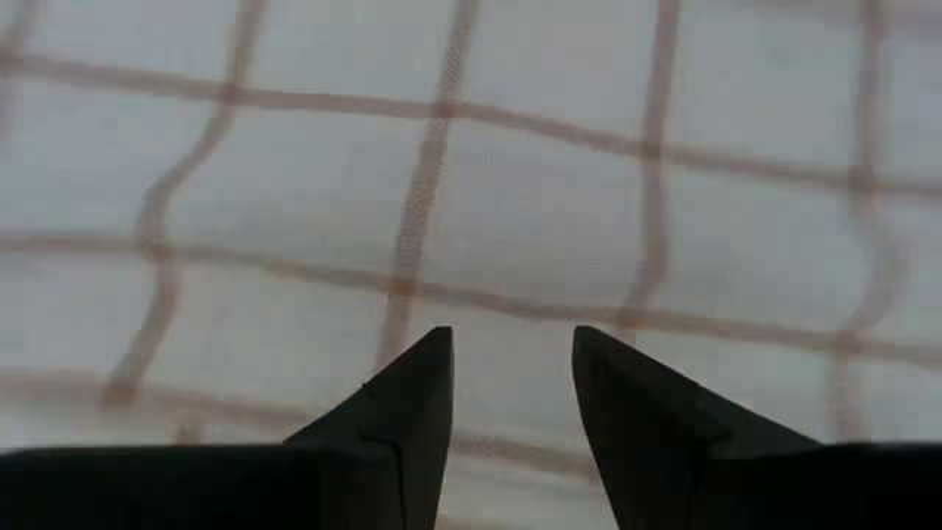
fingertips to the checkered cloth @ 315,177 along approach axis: 0.05m.
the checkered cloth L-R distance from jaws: Left 0.06m.
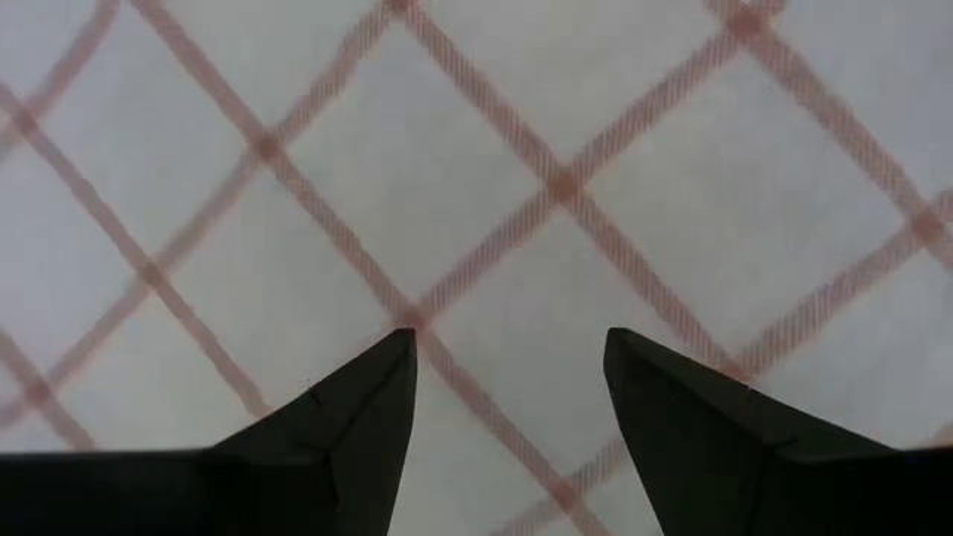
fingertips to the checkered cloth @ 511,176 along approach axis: 0.04m.
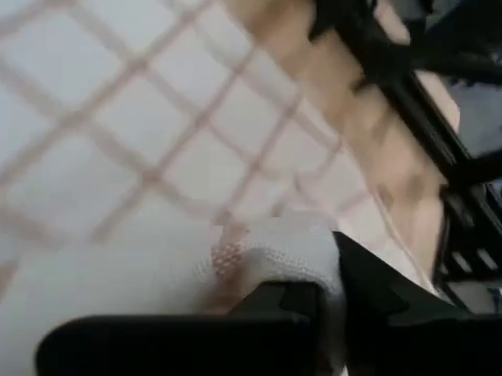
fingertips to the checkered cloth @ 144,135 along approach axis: 0.13m.
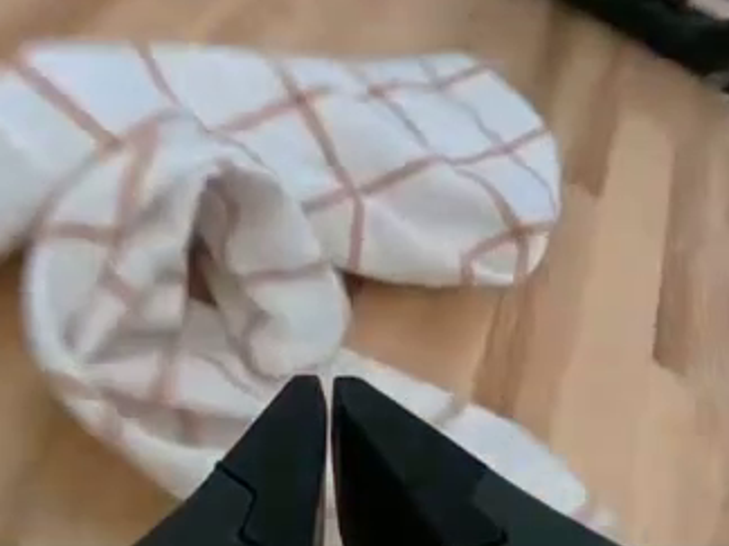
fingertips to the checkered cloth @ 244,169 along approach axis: 0.19m.
